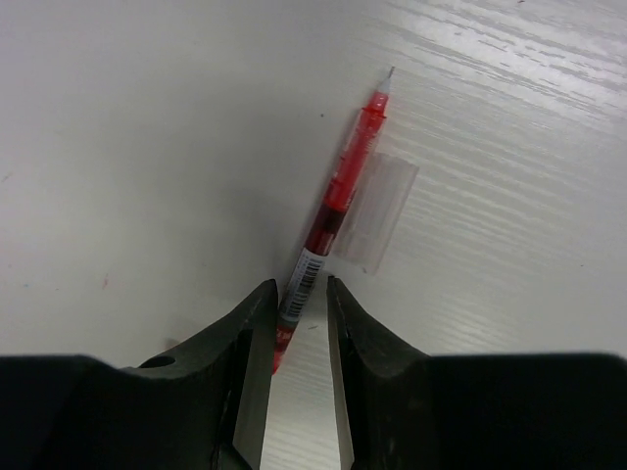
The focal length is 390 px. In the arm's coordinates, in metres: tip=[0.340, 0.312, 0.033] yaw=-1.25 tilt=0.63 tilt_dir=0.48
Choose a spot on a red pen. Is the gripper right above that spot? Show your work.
Red pen: at (340, 190)
Where the gripper would land: (301, 287)
Error right in the picture ≈ 0.015 m
Error up in the picture ≈ 0.037 m
Picture right, in the arm's axes = (cos(yaw), sin(yaw)) = (cos(-1.25), sin(-1.25)) = (0.315, -0.949)
Picture up, in the arm's axes = (-sin(yaw), cos(yaw)) = (0.949, 0.315)
Move = error right · picture right + error up · picture up = 0.015 · (0.315, -0.949) + 0.037 · (0.949, 0.315) = (0.040, -0.003) m
Target = tip + move = (0.340, 0.312) + (0.040, -0.003) = (0.380, 0.309) m
Distance to move = √(0.040² + (-0.003)²) = 0.040 m
Lined up (within 0.02 m)? 0.040 ≥ 0.02, so no
